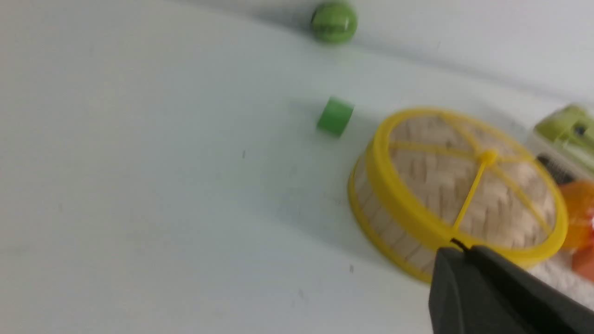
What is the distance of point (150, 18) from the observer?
584mm

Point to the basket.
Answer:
(384, 227)

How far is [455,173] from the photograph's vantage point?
40.9 centimetres

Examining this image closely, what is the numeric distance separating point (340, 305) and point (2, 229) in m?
0.287

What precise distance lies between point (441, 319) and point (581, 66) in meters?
0.820

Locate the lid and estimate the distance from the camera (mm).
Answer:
(469,183), 406 mm

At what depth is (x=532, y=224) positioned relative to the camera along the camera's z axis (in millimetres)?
398

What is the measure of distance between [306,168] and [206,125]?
0.126 metres

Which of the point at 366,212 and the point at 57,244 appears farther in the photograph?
the point at 366,212

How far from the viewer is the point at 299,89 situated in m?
0.585

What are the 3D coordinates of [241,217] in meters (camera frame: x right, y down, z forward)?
(-0.056, 0.045, 0.411)

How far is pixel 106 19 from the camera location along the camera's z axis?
1.819 feet

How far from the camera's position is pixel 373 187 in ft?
1.365

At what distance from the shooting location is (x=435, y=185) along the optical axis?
15.84 inches

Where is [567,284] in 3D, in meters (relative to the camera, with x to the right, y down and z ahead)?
(0.302, 0.126, 0.474)

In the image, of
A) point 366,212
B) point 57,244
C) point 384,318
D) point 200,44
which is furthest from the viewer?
point 200,44

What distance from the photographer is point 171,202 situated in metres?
0.399

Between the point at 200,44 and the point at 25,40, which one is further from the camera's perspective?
the point at 200,44

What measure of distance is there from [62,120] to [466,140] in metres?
0.420
